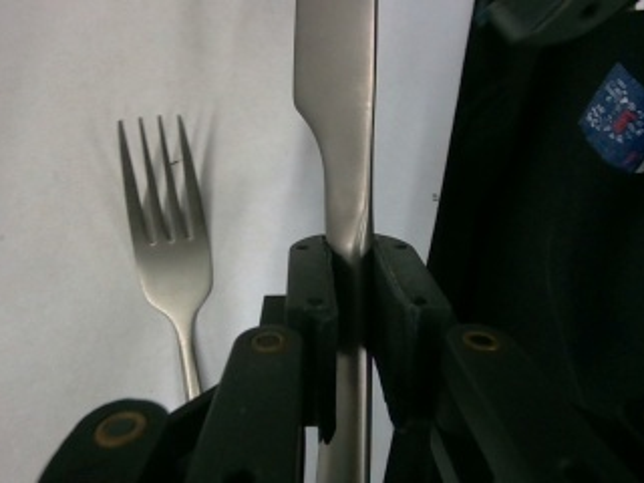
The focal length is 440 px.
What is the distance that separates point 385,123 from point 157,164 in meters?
0.085

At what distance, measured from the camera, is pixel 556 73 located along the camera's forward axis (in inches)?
8.99

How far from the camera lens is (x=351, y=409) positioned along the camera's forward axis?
0.304ft

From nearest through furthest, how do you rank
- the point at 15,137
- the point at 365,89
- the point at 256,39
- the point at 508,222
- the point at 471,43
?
the point at 365,89, the point at 15,137, the point at 256,39, the point at 471,43, the point at 508,222

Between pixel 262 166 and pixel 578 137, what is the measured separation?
0.164 meters

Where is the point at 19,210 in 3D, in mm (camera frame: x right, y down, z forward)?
(-94, -10, 132)

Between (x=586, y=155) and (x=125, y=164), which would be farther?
(x=586, y=155)

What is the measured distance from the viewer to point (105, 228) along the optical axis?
5.47 inches

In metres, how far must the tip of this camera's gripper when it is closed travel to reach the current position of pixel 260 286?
0.049

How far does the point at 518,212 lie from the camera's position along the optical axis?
20.8 cm

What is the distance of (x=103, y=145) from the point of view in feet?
0.459

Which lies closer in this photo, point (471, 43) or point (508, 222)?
point (471, 43)

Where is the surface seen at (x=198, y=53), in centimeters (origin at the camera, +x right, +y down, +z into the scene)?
(-4.3, -6.5, 15.0)

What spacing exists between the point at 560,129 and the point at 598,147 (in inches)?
0.84

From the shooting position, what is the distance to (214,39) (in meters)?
0.152

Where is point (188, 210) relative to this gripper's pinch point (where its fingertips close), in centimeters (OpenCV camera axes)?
(-5.2, -1.8, 3.3)

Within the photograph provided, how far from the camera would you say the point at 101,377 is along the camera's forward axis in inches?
5.38

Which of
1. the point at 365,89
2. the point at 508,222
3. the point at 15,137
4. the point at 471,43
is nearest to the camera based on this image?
the point at 365,89

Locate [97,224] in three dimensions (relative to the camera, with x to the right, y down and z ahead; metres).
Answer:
(-0.072, -0.005, 0.138)

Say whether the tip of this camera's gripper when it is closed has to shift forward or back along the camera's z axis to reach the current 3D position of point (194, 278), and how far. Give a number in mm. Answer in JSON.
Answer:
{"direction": "forward", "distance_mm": 32}

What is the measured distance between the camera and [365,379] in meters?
0.093

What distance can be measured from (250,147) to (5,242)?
3.25 inches

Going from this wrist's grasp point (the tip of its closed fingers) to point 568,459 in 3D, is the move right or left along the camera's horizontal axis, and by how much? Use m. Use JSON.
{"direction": "right", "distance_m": 0.019}

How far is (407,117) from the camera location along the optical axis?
172 mm

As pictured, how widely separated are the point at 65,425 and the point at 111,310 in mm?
38

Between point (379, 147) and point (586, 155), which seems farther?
point (586, 155)

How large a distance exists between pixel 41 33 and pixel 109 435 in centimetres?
13.9
